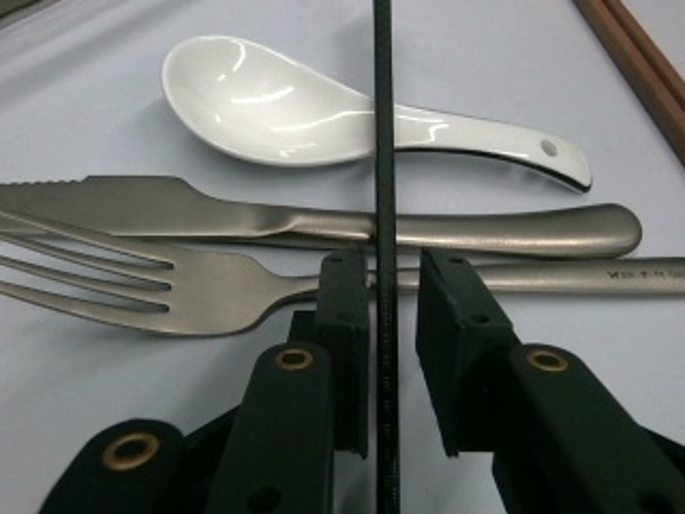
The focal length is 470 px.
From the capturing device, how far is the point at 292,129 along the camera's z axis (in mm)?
138

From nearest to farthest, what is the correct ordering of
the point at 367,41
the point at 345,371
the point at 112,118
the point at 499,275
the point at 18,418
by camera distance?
the point at 345,371 < the point at 18,418 < the point at 499,275 < the point at 112,118 < the point at 367,41

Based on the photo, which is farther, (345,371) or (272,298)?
(272,298)

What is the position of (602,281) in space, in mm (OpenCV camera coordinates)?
(73, 7, 129)

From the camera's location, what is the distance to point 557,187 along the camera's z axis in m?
0.151

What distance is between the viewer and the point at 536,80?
7.02 inches

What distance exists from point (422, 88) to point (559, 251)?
0.253ft

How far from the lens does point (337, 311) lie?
0.245ft

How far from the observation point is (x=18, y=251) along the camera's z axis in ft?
0.393

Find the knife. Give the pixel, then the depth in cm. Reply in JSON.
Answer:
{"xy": [217, 215], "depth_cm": 12.7}

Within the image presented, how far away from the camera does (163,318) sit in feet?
0.368

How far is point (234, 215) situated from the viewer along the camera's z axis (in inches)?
5.02

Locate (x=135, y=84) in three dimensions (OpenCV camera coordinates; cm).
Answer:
(-6.8, -5.7, 15.3)

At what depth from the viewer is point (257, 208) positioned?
5.07 inches

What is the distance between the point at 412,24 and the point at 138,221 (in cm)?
13.3

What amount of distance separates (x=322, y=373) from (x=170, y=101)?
0.093 metres

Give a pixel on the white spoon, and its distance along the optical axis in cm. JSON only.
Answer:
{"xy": [326, 114], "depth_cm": 14.3}

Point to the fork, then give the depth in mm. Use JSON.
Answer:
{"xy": [153, 281], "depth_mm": 117}

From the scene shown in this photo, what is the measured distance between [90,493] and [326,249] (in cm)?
8.9

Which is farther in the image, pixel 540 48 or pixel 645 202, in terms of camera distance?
pixel 540 48
